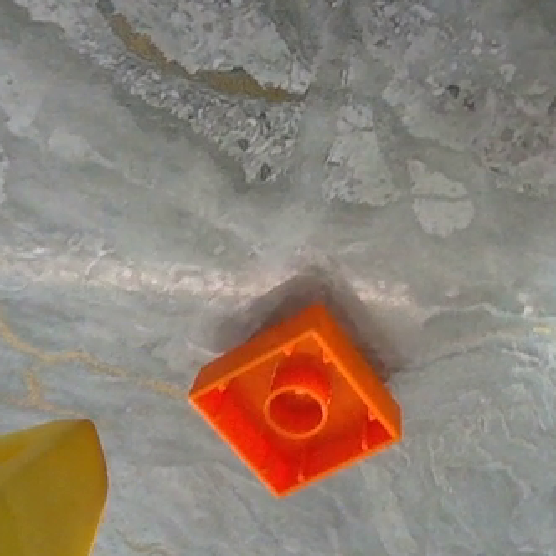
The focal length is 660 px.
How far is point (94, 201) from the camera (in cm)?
13.1
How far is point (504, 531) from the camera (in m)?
0.159
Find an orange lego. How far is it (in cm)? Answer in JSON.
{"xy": [295, 401], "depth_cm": 13.7}
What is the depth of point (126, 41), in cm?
11.8
